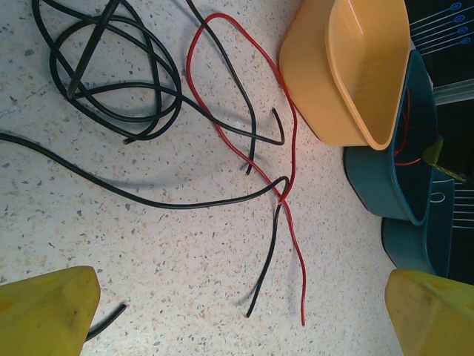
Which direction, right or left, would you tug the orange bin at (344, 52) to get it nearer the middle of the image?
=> Left
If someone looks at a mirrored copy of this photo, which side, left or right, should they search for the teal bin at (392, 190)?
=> Left
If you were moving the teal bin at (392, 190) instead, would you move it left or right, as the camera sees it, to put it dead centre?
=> Left
